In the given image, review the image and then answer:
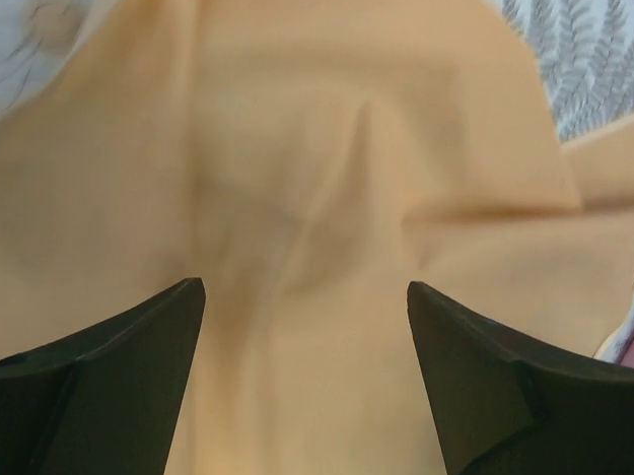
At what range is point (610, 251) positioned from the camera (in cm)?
28.7

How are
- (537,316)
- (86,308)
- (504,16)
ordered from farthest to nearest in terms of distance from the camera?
(537,316), (504,16), (86,308)

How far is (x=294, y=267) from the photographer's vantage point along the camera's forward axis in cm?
20.1

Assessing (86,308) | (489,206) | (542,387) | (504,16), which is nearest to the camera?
(542,387)

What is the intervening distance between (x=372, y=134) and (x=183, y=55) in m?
0.09

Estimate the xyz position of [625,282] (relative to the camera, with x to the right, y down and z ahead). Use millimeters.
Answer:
(235, 34, 305)

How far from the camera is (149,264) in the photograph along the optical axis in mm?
175

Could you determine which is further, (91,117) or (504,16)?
(504,16)

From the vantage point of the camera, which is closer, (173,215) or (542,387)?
(542,387)

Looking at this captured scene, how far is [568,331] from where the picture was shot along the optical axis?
299mm

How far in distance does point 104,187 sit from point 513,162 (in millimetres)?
213

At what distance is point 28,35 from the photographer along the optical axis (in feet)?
0.45

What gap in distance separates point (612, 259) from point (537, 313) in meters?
0.07

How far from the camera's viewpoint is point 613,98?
24.2cm

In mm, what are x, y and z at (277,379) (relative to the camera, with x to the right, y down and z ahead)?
(-22, 78, 218)

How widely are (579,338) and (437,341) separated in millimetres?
258

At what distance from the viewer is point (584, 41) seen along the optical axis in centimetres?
22.2

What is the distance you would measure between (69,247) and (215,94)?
0.286ft

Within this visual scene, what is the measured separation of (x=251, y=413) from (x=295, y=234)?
105mm

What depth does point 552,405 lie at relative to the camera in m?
0.06

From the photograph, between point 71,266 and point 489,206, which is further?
point 489,206

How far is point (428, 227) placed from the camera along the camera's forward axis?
223mm

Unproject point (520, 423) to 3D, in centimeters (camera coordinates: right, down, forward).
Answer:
(3.7, 3.4, 7.2)
